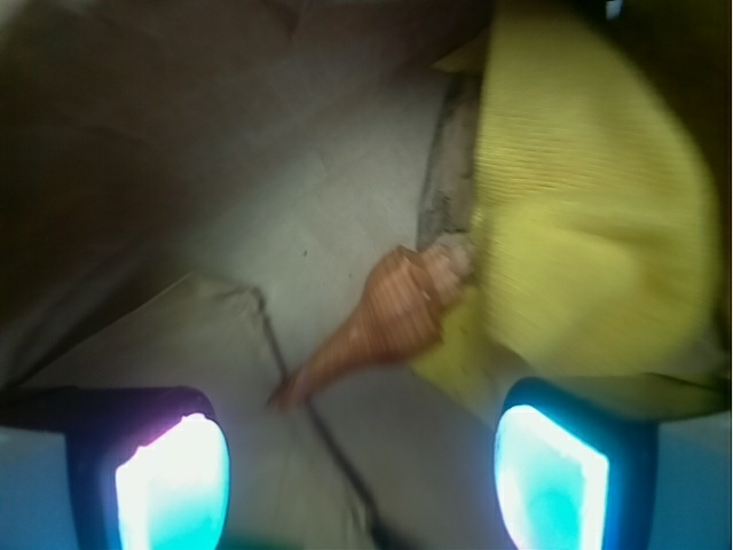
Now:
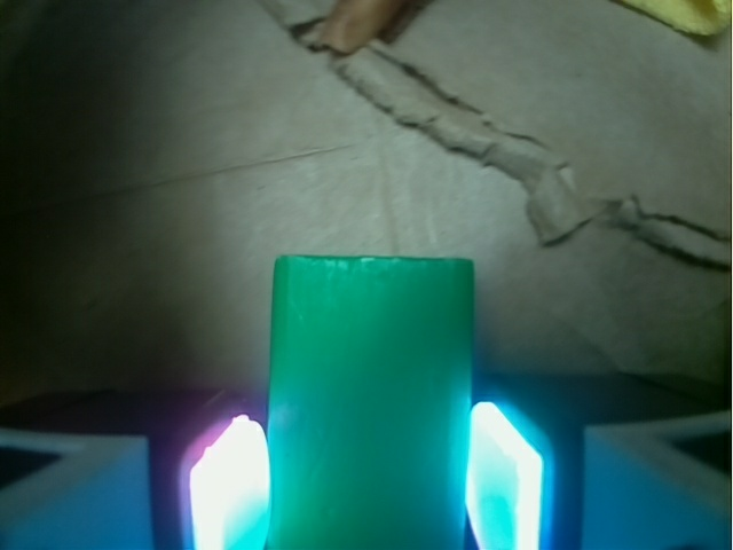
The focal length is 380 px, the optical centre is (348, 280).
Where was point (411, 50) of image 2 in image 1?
[317, 400]
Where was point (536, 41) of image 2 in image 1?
[385, 409]
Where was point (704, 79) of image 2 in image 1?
[474, 446]
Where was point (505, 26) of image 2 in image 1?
[371, 396]
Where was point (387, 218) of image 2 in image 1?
[282, 484]
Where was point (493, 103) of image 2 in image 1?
[351, 439]
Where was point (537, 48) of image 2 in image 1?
[384, 413]
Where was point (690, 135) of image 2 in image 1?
[450, 475]
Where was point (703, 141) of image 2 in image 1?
[457, 479]
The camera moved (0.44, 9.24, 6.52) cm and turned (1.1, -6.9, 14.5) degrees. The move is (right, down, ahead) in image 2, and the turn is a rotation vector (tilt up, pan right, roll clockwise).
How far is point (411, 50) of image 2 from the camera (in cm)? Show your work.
Match in image 1: (317, 400)
Lens distortion: small
Without the rotation = (317, 400) rotated by (-1.1, 6.9, -14.5) degrees = (395, 406)
Shift in y = 406 − 50 = 356 px
Pixels from centre = 406 − 280 = 126 px
Depth = (focal length × move down − pixels from centre × move ahead) / shift = (380 × 9.24 − 126 × 6.52) / 356 = (3511.2 − 821.52) / 356 = 2689.68 / 356 = 7.6 cm
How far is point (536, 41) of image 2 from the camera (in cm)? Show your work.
Match in image 1: (385, 409)
Lens distortion: too large to triangulate
Estimated depth ≈ 7.2 cm
